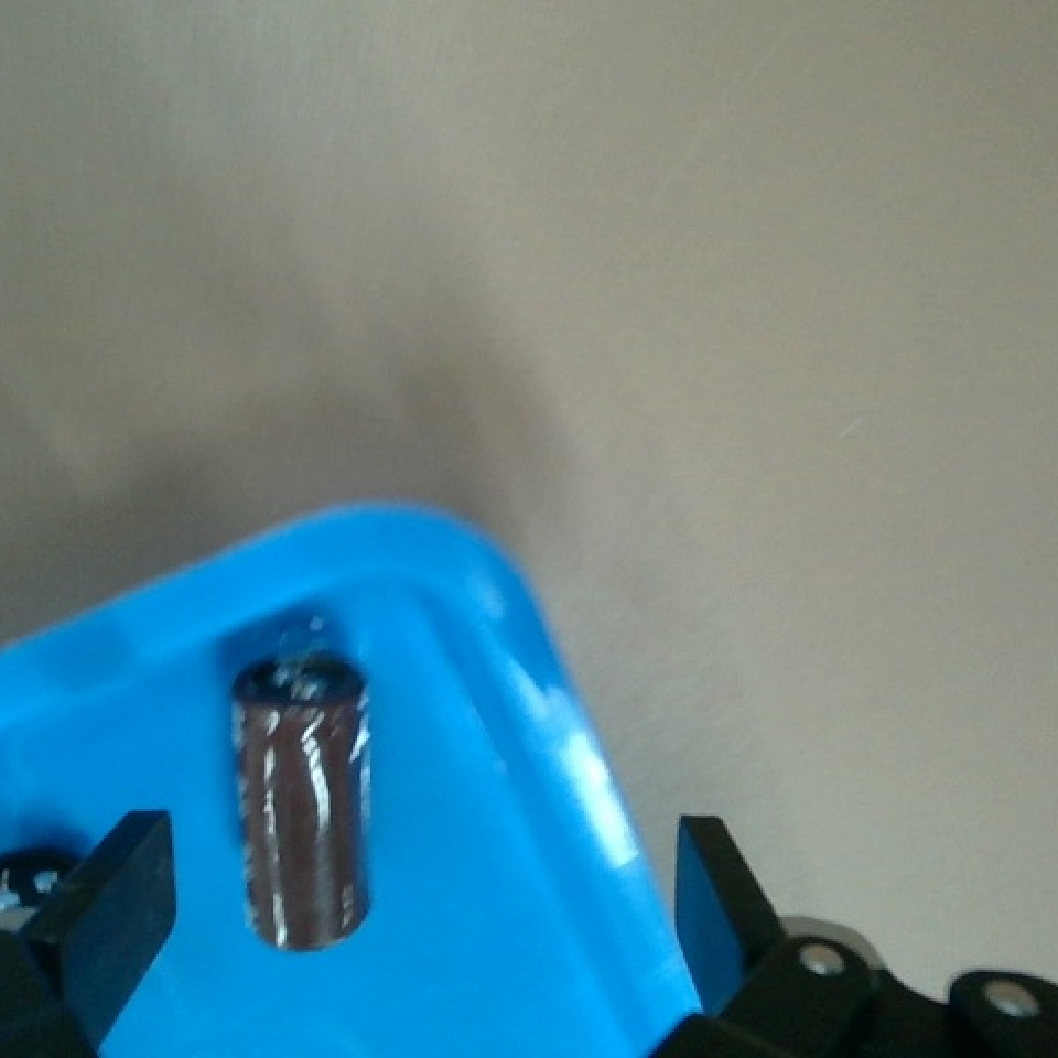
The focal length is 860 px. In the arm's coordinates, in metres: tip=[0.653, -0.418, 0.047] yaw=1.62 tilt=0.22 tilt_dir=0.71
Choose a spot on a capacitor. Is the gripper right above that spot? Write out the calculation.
Capacitor: pixel (300, 803)
Where the gripper would land: (409, 742)
Offset right in the image ≈ -0.024 m
Offset up in the image ≈ 0.008 m (measured parallel to the ground, though from here the point appears below the landing spot)
Image right, in the arm's axes = (cos(yaw), sin(yaw)) = (cos(1.62), sin(1.62)) = (-0.049, 0.999)
Image up, in the arm's axes = (-sin(yaw), cos(yaw)) = (-0.999, -0.049)
Move = offset right · image right + offset up · image up = -0.024 · (-0.049, 0.999) + 0.008 · (-0.999, -0.049) = (-0.007, -0.024) m
Goal = tip + move = (0.653, -0.418) + (-0.007, -0.024) = (0.646, -0.442) m
Length of the move = √((-0.007)² + (-0.024)²) = 0.025 m
Lined up (within 0.02 m)? 0.025 ≥ 0.02, so no
